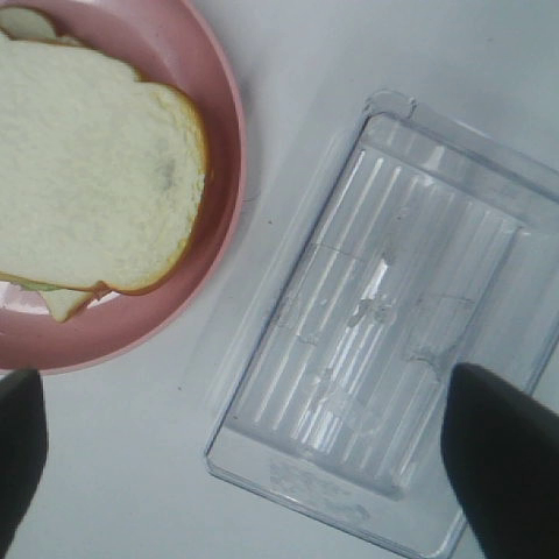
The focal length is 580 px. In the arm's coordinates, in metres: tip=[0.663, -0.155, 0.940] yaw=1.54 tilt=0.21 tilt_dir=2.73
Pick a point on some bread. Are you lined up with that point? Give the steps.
Bread: at (49, 168)
Spot straight below the gripper: (207, 264)
Offset right in the picture ≈ -0.068 m
Offset up in the picture ≈ 0.047 m
Picture right, in the arm's axes = (cos(yaw), sin(yaw)) = (cos(1.54), sin(1.54)) = (0.031, 1.000)
Picture up, in the arm's axes = (-sin(yaw), cos(yaw)) = (-1.000, 0.031)
Move = offset right × picture right + offset up × picture up = -0.068 × (0.031, 1.000) + 0.047 × (-1.000, 0.031) = (-0.049, -0.067) m
Goal = tip + move = (0.663, -0.155) + (-0.049, -0.067) = (0.614, -0.222) m
Distance to move = √((-0.049)² + (-0.067)²) = 0.083 m
Lined up (within 0.02 m)? 0.083 ≥ 0.02, so no
